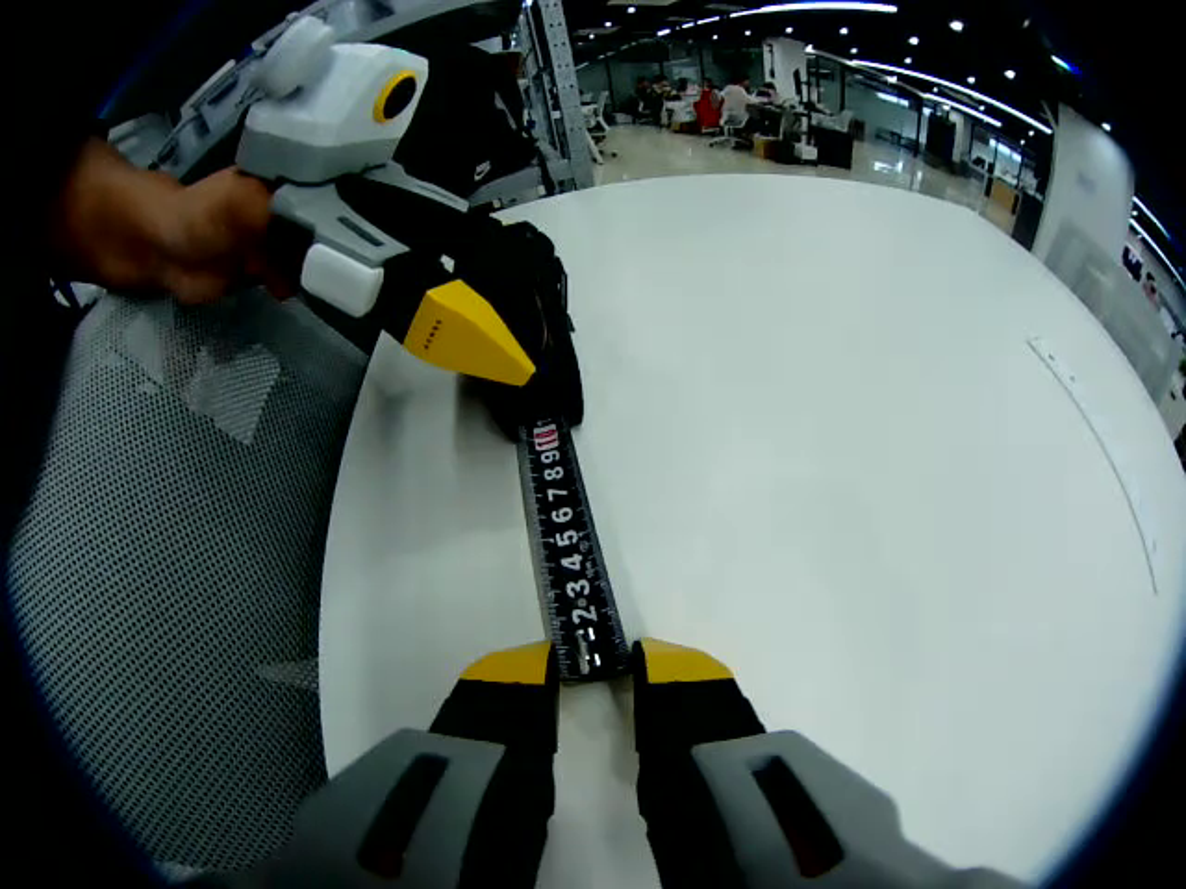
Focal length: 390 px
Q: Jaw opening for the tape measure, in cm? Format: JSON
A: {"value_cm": 2.3}
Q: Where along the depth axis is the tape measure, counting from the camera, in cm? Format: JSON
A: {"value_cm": 11.5}
